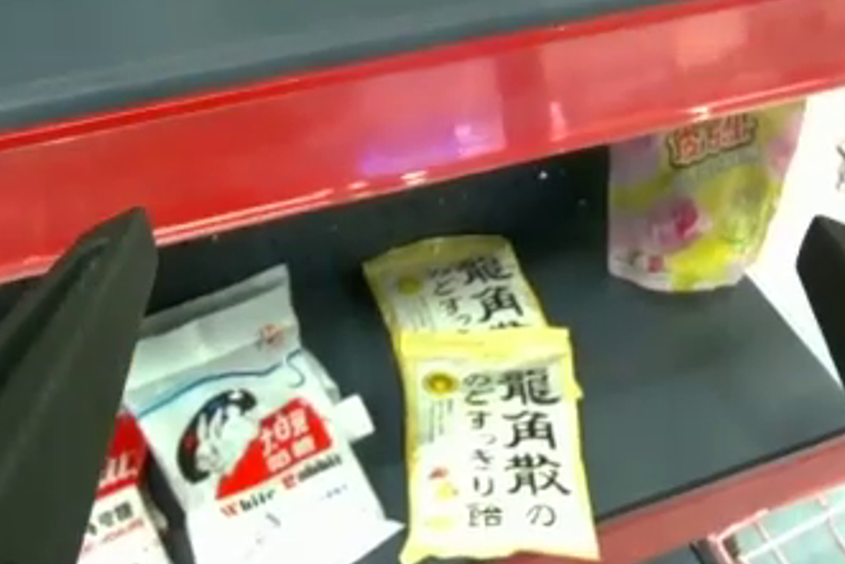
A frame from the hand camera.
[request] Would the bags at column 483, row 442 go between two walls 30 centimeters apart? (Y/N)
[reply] Y
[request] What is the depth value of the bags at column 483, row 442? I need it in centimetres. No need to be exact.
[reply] 60 centimeters
